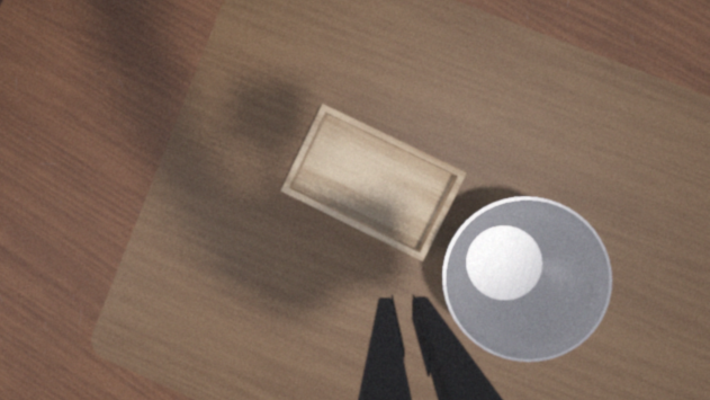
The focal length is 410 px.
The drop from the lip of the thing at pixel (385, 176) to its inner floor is 1.4 centimeters.
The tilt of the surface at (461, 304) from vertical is 28°.
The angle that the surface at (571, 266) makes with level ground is 58°.
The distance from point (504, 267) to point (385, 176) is 10.8 centimeters.
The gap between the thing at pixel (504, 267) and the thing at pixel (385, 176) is 1.5 centimeters.
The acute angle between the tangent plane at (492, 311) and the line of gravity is 37°.
